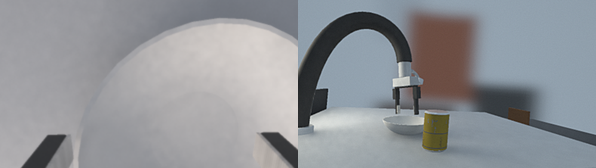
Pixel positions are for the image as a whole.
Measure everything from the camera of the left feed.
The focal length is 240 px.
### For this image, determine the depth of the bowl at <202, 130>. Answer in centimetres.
20.1 centimetres

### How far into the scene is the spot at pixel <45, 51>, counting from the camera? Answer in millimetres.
175 millimetres

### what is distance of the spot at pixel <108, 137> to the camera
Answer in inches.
6.8 inches

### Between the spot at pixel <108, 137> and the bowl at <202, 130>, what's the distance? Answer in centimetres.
8.0 centimetres

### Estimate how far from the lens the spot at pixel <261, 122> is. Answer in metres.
0.202 metres

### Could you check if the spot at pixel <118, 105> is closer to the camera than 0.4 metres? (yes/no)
yes

